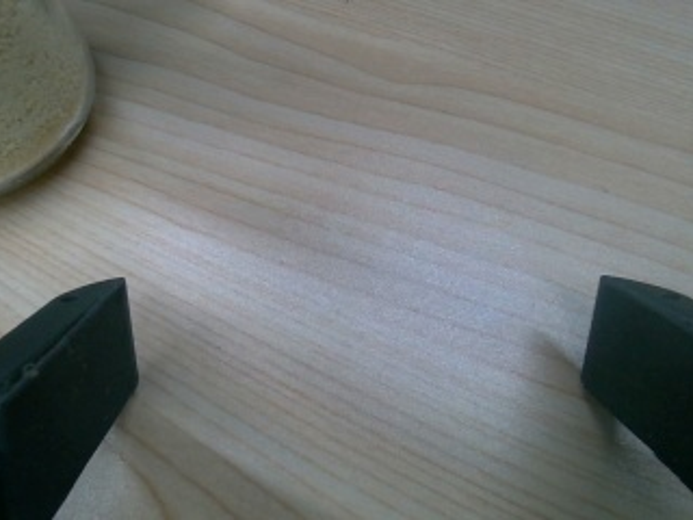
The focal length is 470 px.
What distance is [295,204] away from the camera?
0.483 feet

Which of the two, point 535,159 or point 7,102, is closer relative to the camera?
point 7,102

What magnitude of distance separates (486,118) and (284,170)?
71mm

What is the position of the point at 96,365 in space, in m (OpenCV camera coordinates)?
(-0.041, 0.017, 0.073)

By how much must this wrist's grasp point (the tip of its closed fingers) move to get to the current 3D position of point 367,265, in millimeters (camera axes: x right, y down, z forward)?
(5, -5, 26)

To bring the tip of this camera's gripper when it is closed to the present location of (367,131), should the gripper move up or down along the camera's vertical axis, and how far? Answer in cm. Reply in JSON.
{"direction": "up", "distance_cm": 5.0}

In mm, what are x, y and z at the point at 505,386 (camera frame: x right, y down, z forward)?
(41, 33, 126)

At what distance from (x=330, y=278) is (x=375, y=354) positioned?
2.5 centimetres

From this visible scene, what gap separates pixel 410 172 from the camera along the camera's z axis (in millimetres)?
154

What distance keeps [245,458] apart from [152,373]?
3.4cm

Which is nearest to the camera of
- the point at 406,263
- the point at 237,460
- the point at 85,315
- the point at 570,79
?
the point at 85,315

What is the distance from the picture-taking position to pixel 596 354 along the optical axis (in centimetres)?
9.4

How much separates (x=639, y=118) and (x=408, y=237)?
0.308 ft

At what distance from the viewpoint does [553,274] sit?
140 mm

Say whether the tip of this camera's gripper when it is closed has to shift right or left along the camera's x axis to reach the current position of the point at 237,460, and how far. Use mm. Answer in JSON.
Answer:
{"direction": "left", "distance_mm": 28}

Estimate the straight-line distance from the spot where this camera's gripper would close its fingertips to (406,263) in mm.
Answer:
33

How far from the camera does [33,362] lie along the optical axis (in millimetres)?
59

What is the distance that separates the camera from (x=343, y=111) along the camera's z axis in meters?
0.165

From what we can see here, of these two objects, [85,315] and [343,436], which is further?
[343,436]

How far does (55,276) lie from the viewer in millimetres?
135

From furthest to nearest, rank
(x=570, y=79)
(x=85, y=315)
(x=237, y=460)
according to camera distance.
(x=570, y=79)
(x=237, y=460)
(x=85, y=315)

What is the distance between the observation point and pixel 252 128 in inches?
6.29

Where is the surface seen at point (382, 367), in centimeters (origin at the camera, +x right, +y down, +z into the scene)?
(0.9, 2.9, 12.7)

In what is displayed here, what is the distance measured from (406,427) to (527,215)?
74 mm

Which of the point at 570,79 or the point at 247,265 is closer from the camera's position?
the point at 247,265

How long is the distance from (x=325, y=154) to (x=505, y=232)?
62 millimetres

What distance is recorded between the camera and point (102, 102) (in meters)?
0.163
